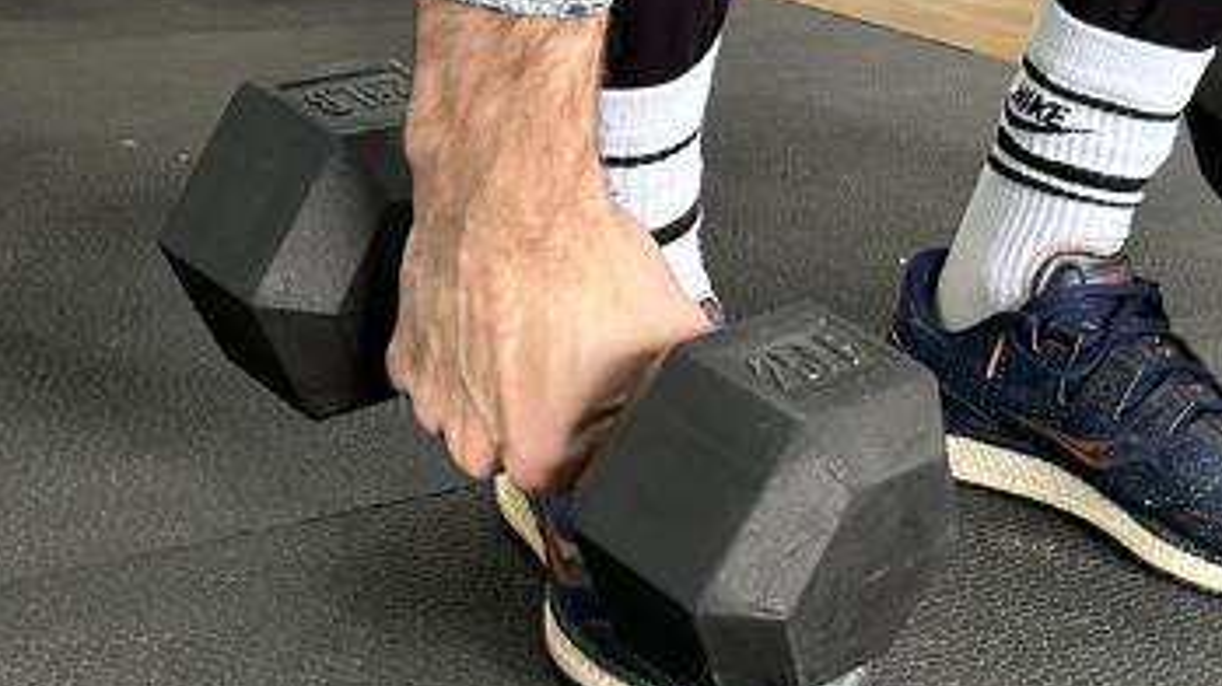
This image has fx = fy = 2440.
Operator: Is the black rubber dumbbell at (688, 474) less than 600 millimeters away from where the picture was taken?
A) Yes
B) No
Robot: B
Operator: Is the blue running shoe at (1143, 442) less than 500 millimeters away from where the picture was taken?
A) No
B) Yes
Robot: A
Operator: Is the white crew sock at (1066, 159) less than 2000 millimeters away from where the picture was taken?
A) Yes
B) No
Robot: A
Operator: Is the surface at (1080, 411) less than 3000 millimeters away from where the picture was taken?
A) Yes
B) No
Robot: A
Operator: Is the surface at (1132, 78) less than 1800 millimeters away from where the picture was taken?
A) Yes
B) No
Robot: A
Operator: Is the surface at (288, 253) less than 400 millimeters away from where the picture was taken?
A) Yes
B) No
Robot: B
